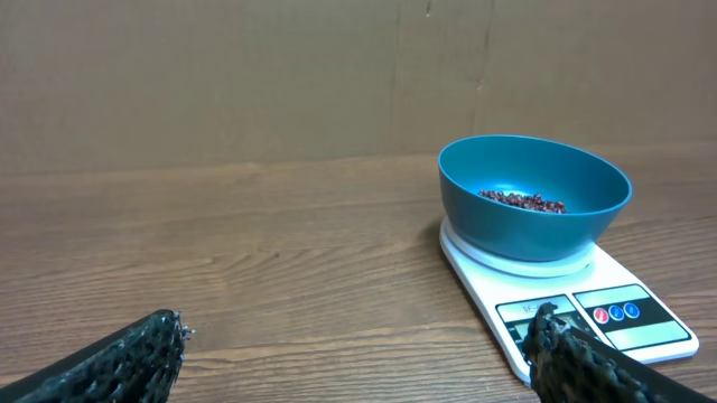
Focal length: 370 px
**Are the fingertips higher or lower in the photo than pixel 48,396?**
Higher.

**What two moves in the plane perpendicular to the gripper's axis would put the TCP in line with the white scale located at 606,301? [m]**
Right by 0.207 m and down by 0.136 m.

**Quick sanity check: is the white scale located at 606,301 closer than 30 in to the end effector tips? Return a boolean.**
True

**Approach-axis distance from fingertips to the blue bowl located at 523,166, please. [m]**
Approximately 0.318 m.

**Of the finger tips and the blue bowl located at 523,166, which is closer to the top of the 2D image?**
The blue bowl located at 523,166.

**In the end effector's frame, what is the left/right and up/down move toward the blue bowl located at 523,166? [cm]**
Right by 18.6 cm and down by 7.2 cm.

